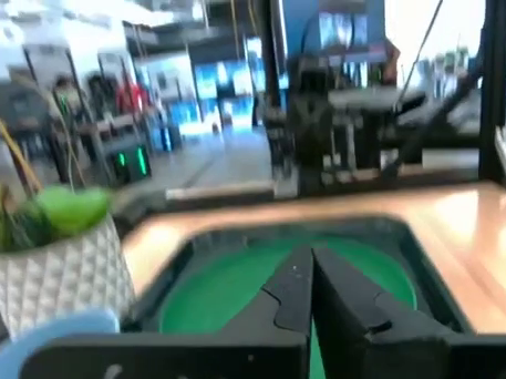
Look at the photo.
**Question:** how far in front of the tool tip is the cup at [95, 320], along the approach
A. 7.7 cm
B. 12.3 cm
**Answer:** B. 12.3 cm

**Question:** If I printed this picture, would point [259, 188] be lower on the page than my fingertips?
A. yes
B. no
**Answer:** B. no

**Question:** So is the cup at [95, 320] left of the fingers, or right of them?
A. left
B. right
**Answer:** A. left

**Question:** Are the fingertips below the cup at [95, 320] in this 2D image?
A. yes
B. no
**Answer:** B. no

